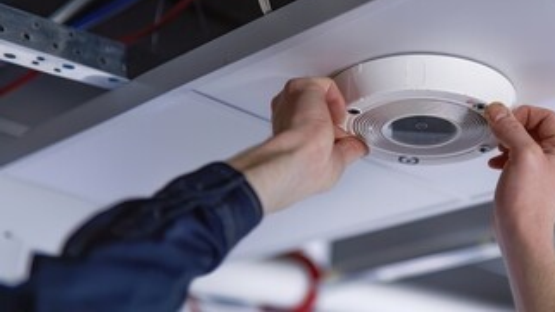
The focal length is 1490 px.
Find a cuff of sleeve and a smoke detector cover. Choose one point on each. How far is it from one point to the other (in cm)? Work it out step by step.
Cuff of sleeve: at (236, 205), depth ≈ 151.3 cm
Smoke detector cover: at (423, 107), depth ≈ 162.8 cm
Offset in the image plane ≈ 21.6 cm
Depth offset = 162.8 - 151.3 = 11.5 cm
Total distance = sqrt(offset in the image plane^2 + depth offset^2) = sqrt(21.6^2 + 11.5^2) = 24.5 cm
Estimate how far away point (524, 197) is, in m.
1.662
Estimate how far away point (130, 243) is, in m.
1.437
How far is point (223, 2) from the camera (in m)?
2.044
